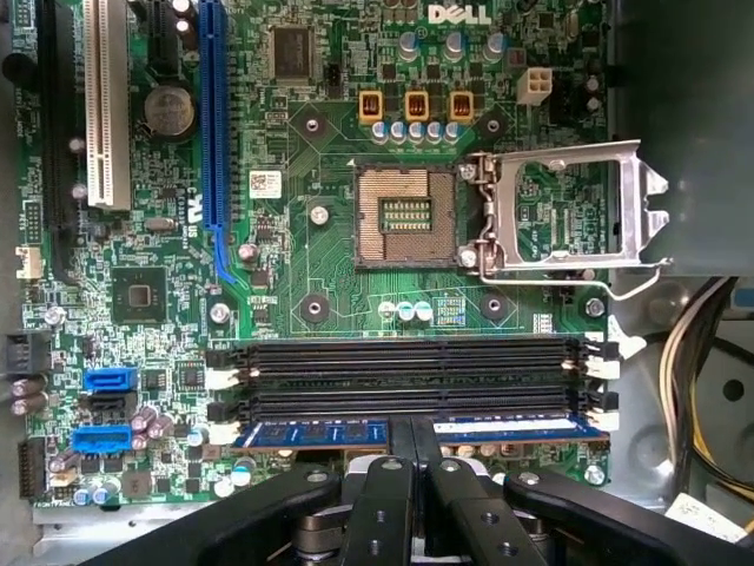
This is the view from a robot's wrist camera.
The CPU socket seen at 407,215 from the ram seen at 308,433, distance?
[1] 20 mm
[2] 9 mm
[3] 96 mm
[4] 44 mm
[3]
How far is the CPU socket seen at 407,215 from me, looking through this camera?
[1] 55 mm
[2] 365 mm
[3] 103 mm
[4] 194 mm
[4]
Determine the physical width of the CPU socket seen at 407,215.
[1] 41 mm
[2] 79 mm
[1]
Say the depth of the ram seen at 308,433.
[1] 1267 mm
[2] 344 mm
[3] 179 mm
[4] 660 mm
[3]
